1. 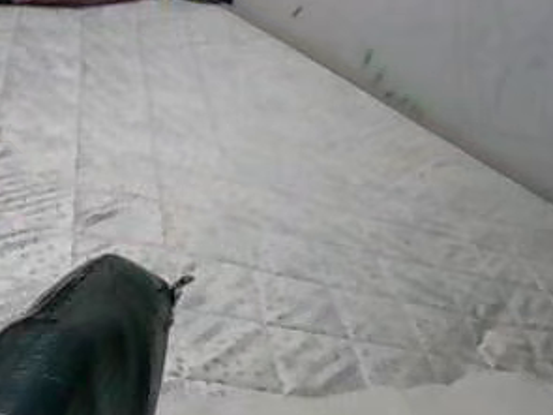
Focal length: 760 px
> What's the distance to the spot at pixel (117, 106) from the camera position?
111.3 centimetres
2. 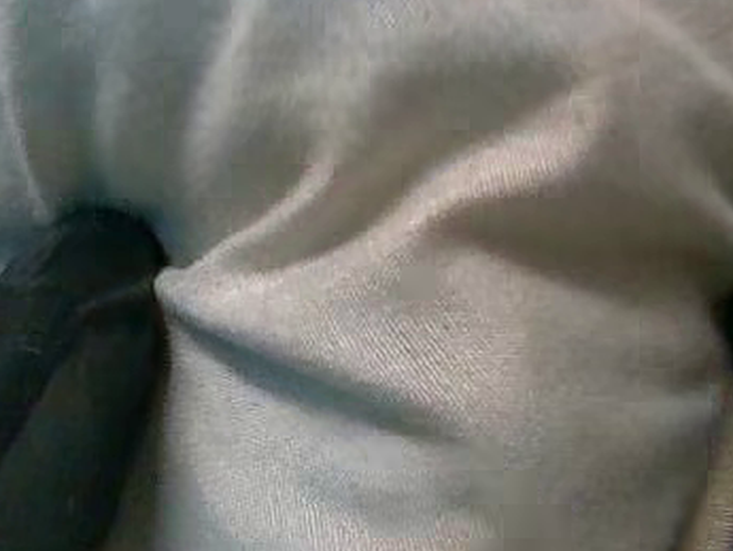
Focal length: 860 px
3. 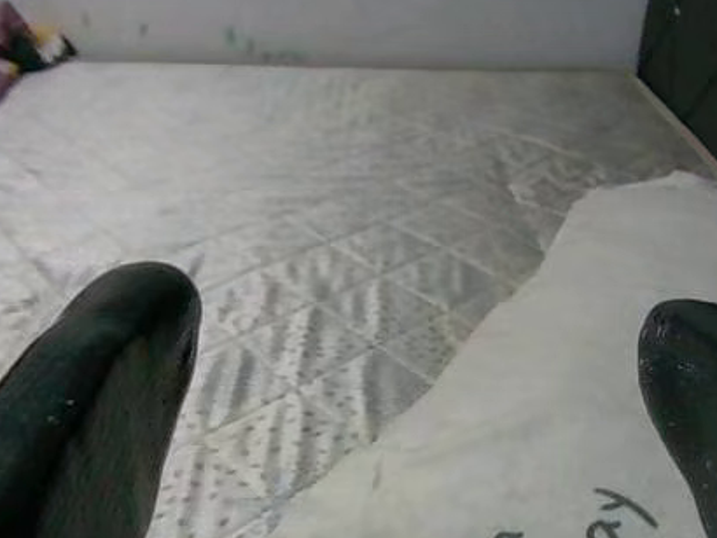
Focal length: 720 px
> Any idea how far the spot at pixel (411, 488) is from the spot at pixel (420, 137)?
85.5 centimetres
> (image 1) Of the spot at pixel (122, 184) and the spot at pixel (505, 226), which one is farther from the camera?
the spot at pixel (505, 226)
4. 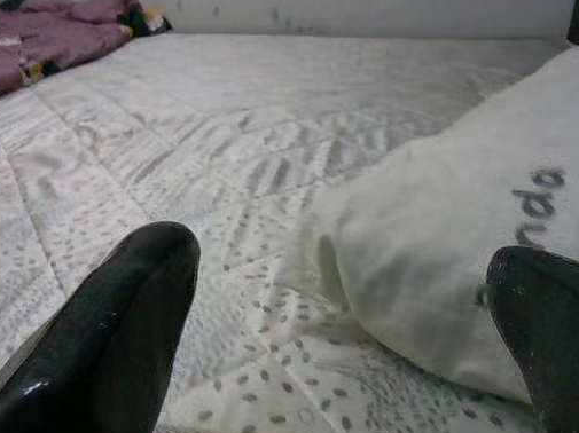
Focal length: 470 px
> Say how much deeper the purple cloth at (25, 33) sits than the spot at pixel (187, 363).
100.3 centimetres
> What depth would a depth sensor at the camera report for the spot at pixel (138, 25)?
143.7 centimetres
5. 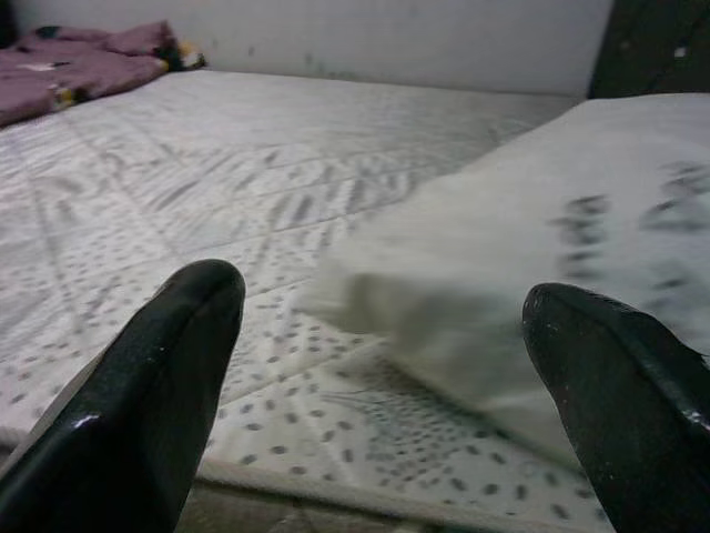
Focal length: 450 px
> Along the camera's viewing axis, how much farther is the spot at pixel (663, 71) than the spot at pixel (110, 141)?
18.1 centimetres
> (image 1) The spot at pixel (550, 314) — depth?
102.4 centimetres
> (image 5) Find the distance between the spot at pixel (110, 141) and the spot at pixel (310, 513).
73.1 centimetres
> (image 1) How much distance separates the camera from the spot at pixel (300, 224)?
100.3 centimetres
